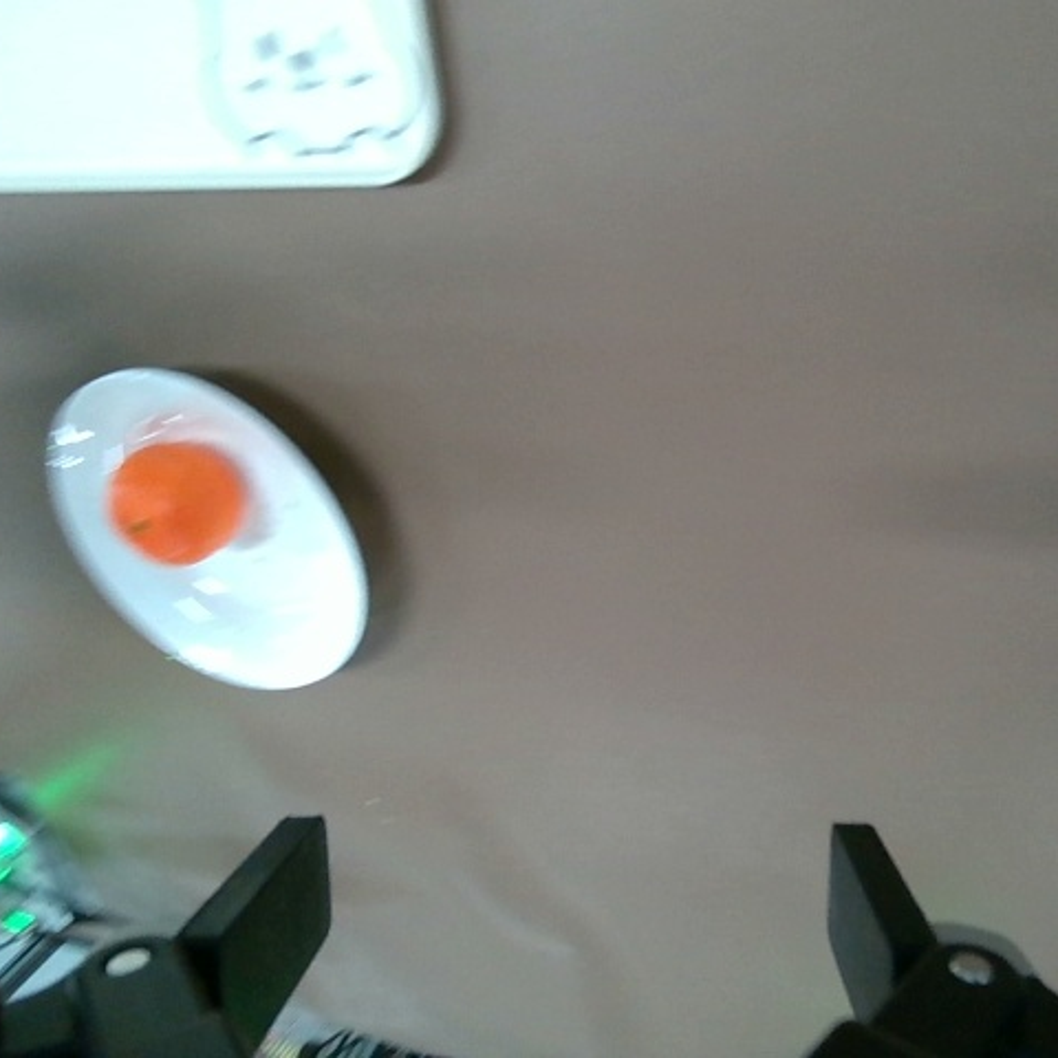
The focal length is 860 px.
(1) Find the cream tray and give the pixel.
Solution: <199, 100>
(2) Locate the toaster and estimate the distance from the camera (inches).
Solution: I can't see the toaster here.
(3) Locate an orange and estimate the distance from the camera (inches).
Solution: <177, 499>, 19.2 inches
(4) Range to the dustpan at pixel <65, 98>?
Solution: This photo doesn't show any dustpan.
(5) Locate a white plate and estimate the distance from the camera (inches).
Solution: <265, 607>, 22.7 inches
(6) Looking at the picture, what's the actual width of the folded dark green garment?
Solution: There isn't a folded dark green garment in this view.
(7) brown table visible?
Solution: Yes
